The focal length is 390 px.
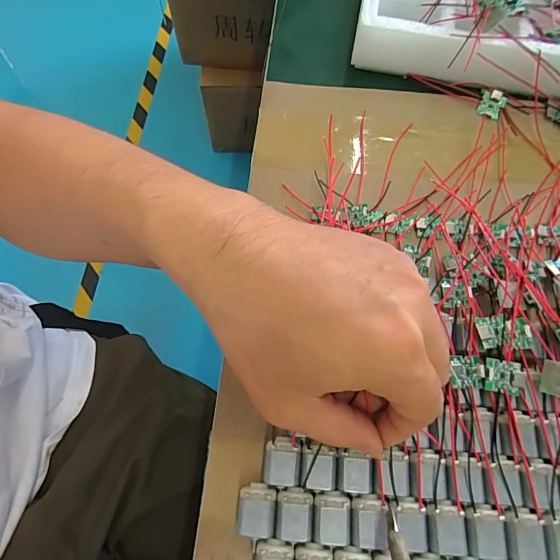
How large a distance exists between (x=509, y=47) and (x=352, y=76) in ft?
0.375

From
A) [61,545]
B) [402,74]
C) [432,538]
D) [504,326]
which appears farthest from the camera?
[402,74]

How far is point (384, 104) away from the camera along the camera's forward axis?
1.030 feet

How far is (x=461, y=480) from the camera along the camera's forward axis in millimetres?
204

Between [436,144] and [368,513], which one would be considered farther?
[436,144]

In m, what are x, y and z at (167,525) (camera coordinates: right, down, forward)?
(-0.091, 0.199, 0.316)

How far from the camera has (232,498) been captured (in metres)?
0.216

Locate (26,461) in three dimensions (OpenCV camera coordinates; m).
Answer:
(-0.195, 0.140, 0.300)

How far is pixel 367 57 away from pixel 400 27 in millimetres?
33

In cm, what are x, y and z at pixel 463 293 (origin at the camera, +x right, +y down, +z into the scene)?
(11.3, 0.8, 24.1)

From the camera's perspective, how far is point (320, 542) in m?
0.195

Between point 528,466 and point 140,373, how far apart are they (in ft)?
1.001

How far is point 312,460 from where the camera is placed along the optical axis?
20.8cm

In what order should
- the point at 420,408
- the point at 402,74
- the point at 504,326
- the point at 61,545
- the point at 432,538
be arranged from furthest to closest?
the point at 402,74 → the point at 61,545 → the point at 504,326 → the point at 432,538 → the point at 420,408

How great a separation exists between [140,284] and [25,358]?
2.754 feet

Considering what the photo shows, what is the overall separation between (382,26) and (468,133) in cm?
10.4

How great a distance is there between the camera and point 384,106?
1.025 ft

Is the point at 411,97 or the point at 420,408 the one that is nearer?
the point at 420,408

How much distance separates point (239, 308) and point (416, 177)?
201 millimetres

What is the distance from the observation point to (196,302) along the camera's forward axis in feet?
0.523

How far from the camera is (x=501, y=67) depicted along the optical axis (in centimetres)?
29.1

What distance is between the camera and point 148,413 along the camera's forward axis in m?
0.337

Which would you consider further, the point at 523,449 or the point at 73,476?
the point at 73,476
